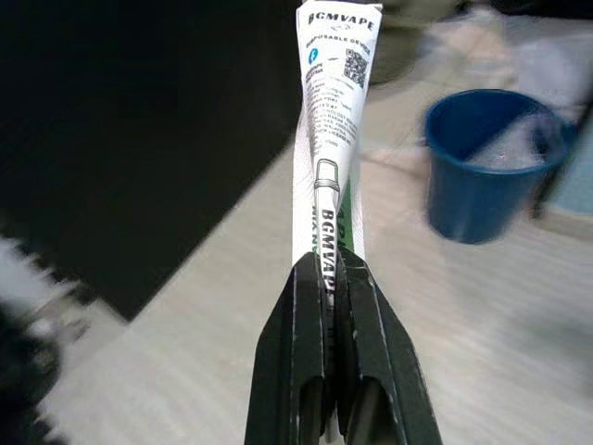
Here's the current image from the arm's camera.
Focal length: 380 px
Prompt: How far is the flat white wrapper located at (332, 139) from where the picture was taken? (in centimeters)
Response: The camera is 11.3 centimeters from the flat white wrapper located at (332, 139).

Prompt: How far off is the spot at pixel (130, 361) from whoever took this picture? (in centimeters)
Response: It's 95.1 centimeters away.

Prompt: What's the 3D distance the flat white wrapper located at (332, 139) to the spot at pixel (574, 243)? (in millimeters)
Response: Looks like 1119 millimeters.

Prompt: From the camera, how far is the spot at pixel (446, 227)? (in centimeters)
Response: 102.4 centimeters, roughly.

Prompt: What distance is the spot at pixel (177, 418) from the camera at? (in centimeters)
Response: 84.9 centimeters or so.

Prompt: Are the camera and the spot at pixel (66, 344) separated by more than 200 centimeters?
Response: no

